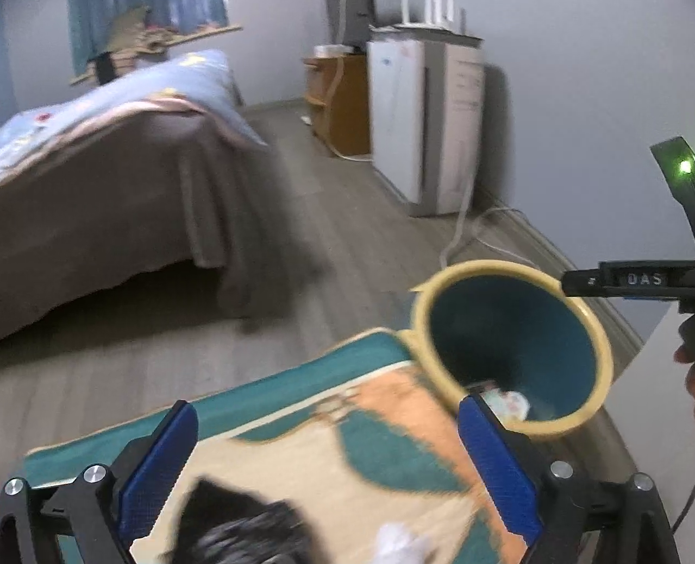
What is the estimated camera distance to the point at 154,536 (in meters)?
0.20

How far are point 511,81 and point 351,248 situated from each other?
2.333 feet

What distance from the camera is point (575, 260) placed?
73.9cm

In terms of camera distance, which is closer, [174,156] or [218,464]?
[218,464]

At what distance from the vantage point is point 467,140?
93.2 cm

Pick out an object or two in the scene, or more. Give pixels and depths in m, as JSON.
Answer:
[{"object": "patterned rug", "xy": [383, 439], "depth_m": 0.285}]

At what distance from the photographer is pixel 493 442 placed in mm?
81

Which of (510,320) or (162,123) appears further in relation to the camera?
(162,123)

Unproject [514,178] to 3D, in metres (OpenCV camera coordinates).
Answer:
(0.515, -0.326, 0.911)

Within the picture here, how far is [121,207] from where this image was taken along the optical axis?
0.57 m

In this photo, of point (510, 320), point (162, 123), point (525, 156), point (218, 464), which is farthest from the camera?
point (525, 156)

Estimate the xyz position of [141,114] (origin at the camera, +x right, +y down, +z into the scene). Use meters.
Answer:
(-0.395, -0.341, 0.507)

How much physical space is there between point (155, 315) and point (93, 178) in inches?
15.33

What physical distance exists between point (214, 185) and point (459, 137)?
0.72m

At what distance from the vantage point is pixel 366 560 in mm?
201

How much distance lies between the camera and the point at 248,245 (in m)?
0.77

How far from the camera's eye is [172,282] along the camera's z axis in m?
0.86

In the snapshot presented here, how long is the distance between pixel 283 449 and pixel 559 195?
2.867ft
